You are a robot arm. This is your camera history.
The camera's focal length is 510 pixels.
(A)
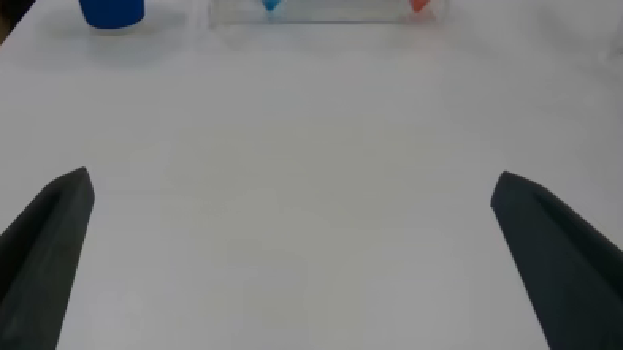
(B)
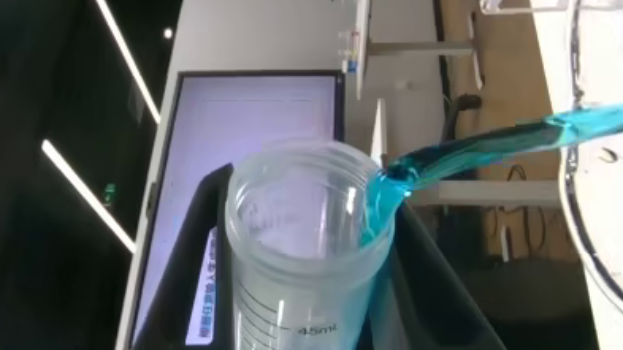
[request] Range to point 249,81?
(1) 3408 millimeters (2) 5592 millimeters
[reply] 1
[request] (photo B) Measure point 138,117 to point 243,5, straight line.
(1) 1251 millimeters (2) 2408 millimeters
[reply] 2
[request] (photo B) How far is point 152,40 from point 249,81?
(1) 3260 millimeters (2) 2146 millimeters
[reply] 1
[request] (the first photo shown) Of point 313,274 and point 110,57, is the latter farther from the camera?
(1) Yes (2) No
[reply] 1
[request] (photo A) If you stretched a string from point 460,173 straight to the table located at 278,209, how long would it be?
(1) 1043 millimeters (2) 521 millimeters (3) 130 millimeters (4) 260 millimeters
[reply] 3
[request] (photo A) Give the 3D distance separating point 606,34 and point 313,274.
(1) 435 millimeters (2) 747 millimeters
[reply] 1
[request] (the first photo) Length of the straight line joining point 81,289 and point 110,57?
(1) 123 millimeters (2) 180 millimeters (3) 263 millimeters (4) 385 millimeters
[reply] 3
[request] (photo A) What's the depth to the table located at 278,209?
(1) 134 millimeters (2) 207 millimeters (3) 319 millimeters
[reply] 3
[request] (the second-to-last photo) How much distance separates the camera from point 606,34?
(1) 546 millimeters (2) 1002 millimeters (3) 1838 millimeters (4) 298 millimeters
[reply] 1
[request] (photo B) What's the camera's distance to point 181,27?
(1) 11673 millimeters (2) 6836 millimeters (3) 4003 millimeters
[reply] 3
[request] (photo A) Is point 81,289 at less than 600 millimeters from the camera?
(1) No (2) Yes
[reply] 2
